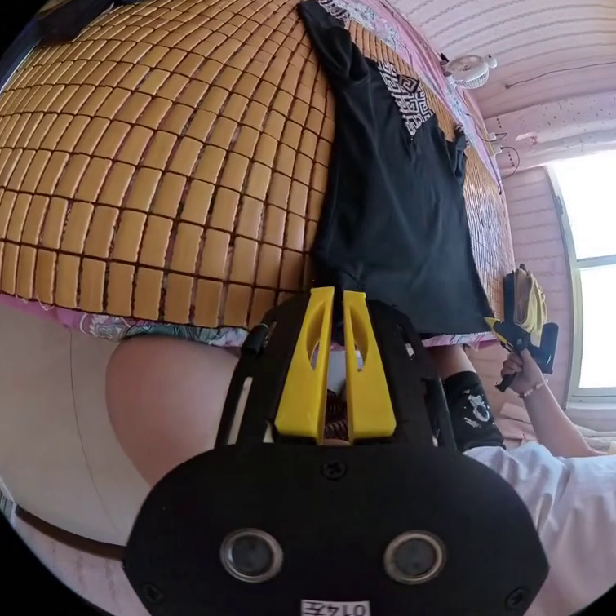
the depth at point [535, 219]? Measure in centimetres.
Approx. 107.2 cm.
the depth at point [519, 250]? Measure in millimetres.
Approx. 1202 mm.
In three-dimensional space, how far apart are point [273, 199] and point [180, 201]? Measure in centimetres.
Approx. 9.3 cm.
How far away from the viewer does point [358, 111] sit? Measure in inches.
Approx. 11.1 in.
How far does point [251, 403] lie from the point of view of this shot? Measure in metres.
Approx. 0.071 m.
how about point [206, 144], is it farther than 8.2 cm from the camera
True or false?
True.
